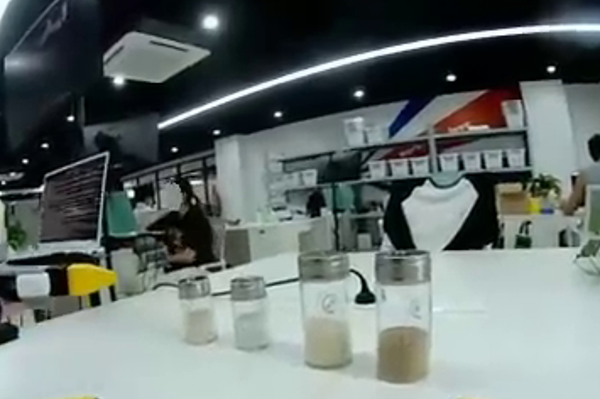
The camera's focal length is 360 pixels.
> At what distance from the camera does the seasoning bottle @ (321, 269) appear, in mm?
357 mm
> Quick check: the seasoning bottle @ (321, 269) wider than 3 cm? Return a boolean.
True
